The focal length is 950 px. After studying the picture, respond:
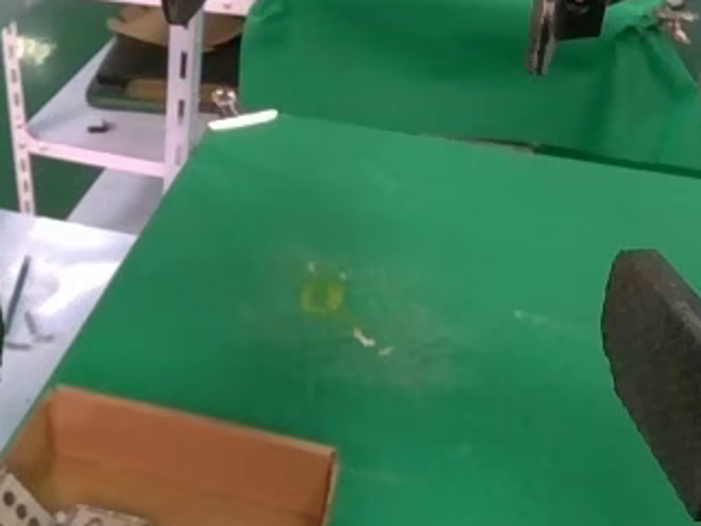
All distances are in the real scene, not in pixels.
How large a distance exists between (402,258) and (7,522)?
408mm

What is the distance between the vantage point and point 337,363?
0.686m

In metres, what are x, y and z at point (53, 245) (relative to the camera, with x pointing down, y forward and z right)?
(-0.017, 0.933, -0.301)

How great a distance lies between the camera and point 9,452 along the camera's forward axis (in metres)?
0.508

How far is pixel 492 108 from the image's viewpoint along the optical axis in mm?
1470

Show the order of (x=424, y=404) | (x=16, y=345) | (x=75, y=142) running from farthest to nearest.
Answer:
1. (x=75, y=142)
2. (x=16, y=345)
3. (x=424, y=404)

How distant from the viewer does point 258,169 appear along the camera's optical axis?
0.893 meters

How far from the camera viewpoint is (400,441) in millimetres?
635

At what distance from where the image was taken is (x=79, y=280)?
894mm

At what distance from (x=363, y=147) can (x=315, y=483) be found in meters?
0.457

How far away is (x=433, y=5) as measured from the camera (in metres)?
1.378

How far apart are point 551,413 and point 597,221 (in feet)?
0.868

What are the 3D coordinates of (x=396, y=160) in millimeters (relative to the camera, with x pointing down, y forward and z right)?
(-100, 932, 41)

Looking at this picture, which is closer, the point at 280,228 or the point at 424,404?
the point at 424,404

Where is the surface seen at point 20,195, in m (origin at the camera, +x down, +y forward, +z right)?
(-0.135, 1.838, -0.662)

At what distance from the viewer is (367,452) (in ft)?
2.046

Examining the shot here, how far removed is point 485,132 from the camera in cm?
148.7

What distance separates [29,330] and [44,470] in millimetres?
298

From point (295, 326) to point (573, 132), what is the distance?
2.899 feet

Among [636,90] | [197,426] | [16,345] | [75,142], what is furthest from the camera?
[75,142]

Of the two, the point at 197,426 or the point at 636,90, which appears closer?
the point at 197,426

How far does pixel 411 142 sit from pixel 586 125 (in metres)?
0.589

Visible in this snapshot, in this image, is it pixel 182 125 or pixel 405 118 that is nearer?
pixel 182 125
